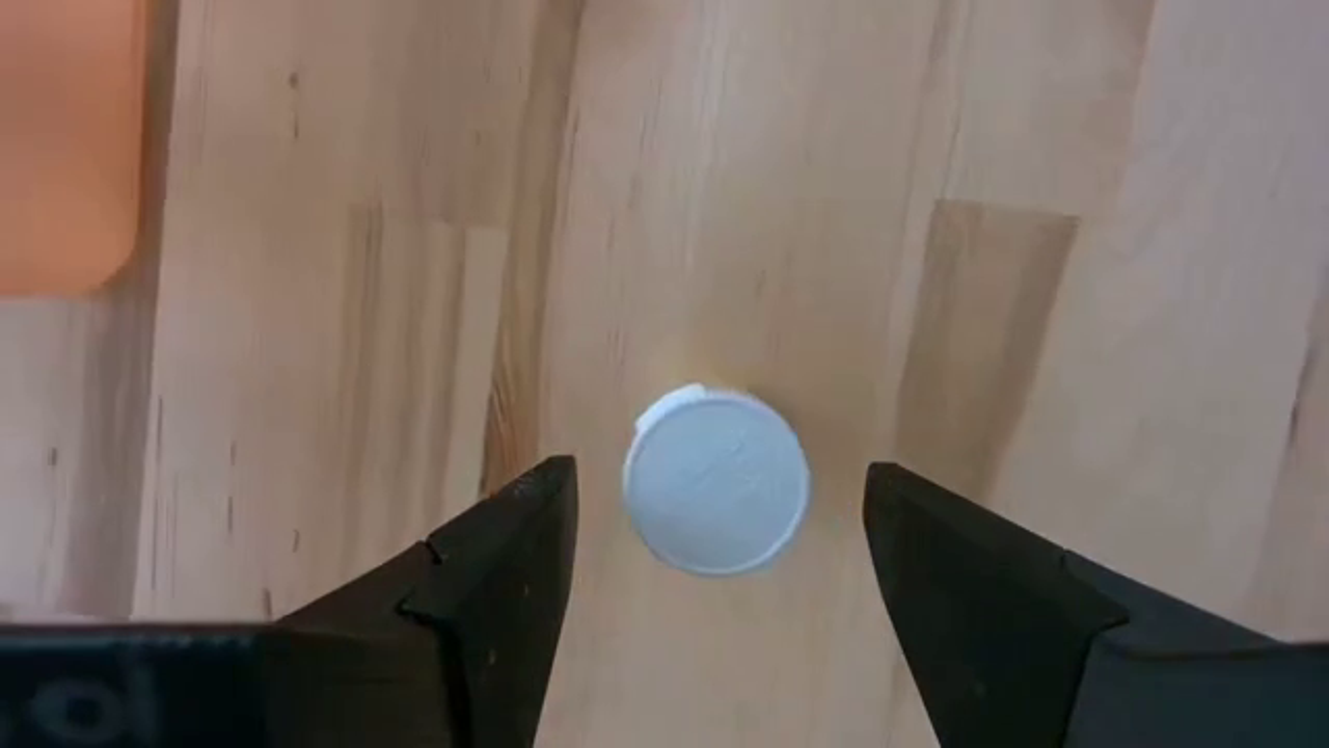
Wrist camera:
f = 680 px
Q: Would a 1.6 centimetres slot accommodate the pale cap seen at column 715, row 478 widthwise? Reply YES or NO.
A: NO
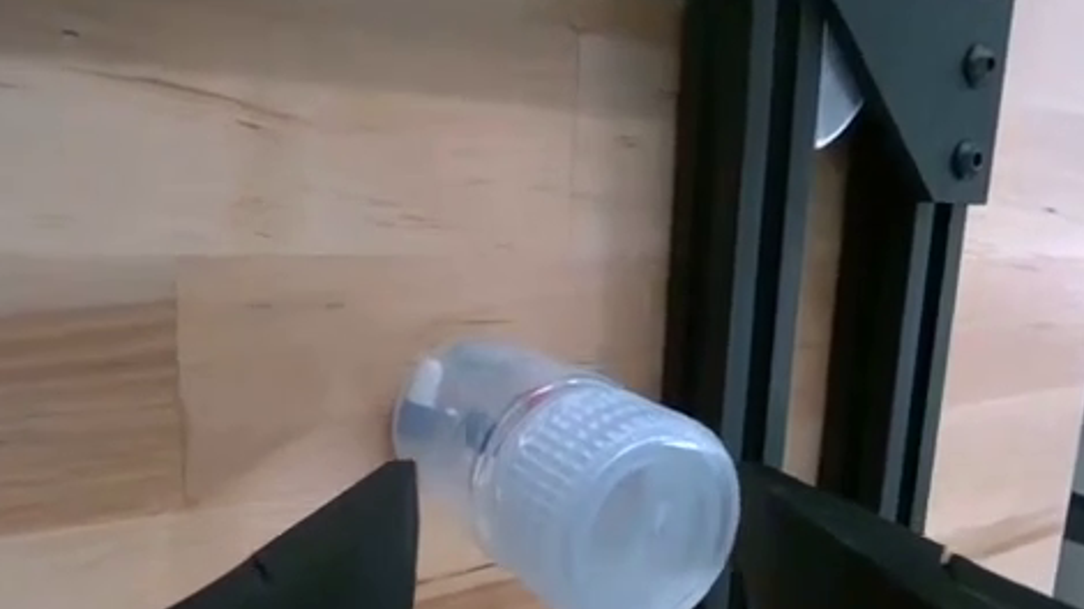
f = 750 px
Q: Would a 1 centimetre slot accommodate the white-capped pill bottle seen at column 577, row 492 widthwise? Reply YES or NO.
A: NO
